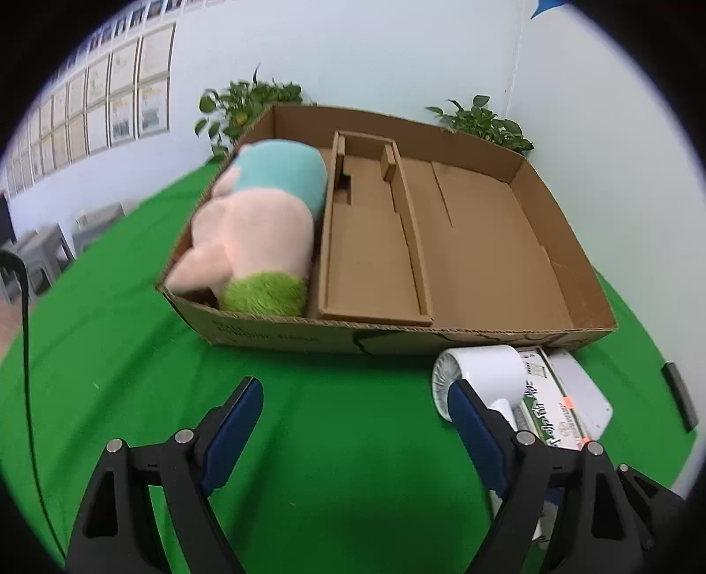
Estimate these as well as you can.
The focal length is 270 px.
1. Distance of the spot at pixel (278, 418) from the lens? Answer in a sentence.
From the lens, the spot at pixel (278, 418) is about 6.8 inches away.
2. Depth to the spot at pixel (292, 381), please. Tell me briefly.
The depth of the spot at pixel (292, 381) is 7.8 inches.
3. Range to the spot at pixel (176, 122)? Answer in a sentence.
From the look of it, the spot at pixel (176, 122) is 35.0 inches from the camera.
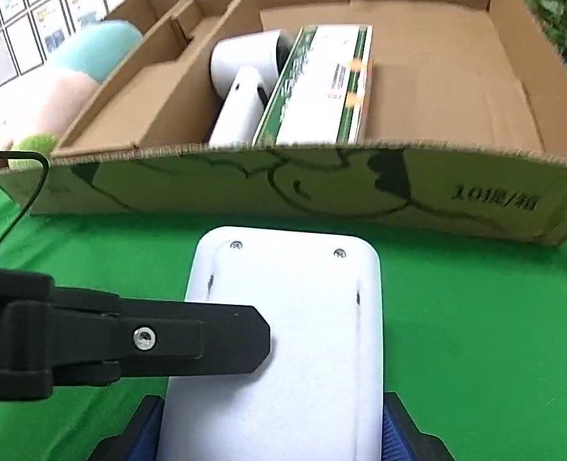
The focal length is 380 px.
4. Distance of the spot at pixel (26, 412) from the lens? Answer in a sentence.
From the lens, the spot at pixel (26, 412) is about 5.7 inches away.
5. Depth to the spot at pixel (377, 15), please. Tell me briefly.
The depth of the spot at pixel (377, 15) is 14.7 inches.
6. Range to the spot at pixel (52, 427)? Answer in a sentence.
From the look of it, the spot at pixel (52, 427) is 5.4 inches from the camera.
